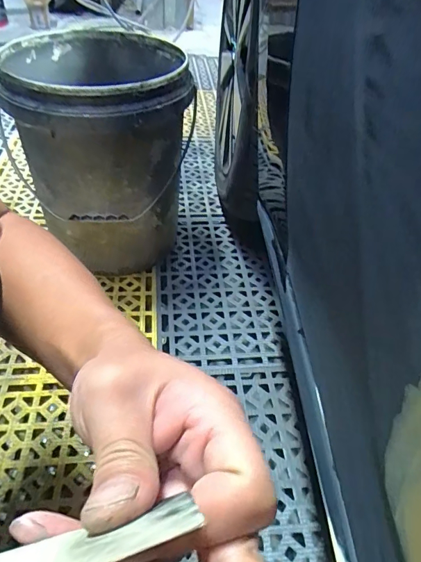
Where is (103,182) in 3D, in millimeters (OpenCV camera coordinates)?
(-166, -153, 626)

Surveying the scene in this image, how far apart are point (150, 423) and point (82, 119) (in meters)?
0.468

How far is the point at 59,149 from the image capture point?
585 millimetres

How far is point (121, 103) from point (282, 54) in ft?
0.827

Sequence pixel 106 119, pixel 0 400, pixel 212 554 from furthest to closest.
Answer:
pixel 0 400
pixel 106 119
pixel 212 554

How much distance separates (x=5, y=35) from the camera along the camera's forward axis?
1.712 meters

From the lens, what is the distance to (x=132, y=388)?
18.3cm

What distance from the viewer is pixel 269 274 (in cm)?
82.0

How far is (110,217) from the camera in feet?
2.161

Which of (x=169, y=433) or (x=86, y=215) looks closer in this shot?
(x=169, y=433)

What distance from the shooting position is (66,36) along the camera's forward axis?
0.694 m

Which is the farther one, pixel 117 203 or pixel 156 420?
pixel 117 203

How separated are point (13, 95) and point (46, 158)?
0.325 feet

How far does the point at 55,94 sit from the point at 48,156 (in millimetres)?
118

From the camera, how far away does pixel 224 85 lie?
961 mm

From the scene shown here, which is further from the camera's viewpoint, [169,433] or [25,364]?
[25,364]

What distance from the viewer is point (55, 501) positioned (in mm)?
513

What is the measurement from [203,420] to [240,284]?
633mm

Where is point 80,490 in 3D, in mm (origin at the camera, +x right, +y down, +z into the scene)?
(-162, 261, 523)

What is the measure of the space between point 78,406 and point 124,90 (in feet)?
1.526

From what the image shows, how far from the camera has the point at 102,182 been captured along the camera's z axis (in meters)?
0.627

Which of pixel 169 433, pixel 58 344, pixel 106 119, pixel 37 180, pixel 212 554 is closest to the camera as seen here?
pixel 212 554

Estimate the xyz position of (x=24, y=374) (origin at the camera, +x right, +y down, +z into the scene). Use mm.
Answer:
(-282, 141, 626)
